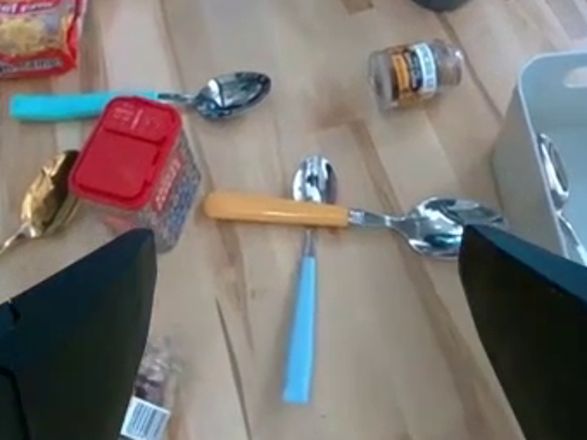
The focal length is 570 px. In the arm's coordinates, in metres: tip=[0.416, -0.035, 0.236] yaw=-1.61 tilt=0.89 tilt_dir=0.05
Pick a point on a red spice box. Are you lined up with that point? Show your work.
Red spice box: pixel (133, 157)
Where the gripper would land if lowered straight down: (335, 410)
Error right in the picture ≈ -0.103 m
Error up in the picture ≈ 0.119 m
Picture right, in the arm's axes = (cos(yaw), sin(yaw)) = (cos(-1.61), sin(-1.61)) = (-0.039, -0.999)
Picture up, in the arm's axes = (-sin(yaw), cos(yaw)) = (0.999, -0.039)
Move = error right · picture right + error up · picture up = -0.103 · (-0.039, -0.999) + 0.119 · (0.999, -0.039) = (0.123, 0.098) m
New position = tip + move = (0.416, -0.035) + (0.123, 0.098) = (0.539, 0.063) m
Distance to move = √(0.123² + 0.098²) = 0.157 m
Lined up (within 0.02 m)? 0.157 ≥ 0.02, so no
